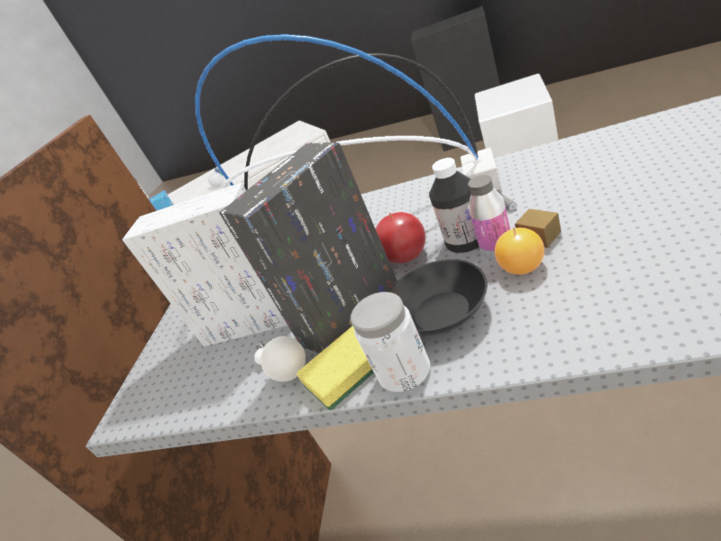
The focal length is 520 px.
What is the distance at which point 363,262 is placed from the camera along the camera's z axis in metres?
0.689

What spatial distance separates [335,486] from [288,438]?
0.270m

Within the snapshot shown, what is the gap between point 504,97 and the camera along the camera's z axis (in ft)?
6.454

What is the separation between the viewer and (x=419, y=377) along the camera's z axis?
57.3cm

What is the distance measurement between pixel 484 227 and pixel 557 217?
9.9 cm

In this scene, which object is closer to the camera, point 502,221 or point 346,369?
point 346,369

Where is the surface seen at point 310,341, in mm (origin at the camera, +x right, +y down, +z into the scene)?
(-65, 92, 677)

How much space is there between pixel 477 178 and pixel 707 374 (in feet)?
1.087

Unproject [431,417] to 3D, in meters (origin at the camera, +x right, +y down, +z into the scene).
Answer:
(0.223, 0.464, 1.634)

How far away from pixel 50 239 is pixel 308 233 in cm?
49.6

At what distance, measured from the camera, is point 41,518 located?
191.2 cm

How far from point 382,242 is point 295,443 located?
0.903 metres

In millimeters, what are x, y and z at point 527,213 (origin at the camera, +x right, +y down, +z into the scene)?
(228, -78, 707)

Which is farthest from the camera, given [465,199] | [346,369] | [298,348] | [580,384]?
[465,199]

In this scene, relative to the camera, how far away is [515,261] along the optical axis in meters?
0.635

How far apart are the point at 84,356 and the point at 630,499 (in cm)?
123.8

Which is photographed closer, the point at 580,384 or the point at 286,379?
the point at 580,384

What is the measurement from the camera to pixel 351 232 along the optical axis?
2.173ft

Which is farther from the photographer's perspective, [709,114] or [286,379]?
[709,114]

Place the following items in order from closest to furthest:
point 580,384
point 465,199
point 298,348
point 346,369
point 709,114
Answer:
point 580,384
point 346,369
point 298,348
point 465,199
point 709,114

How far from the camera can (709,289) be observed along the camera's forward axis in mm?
543

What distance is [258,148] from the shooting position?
2.216 m

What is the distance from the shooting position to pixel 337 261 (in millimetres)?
653
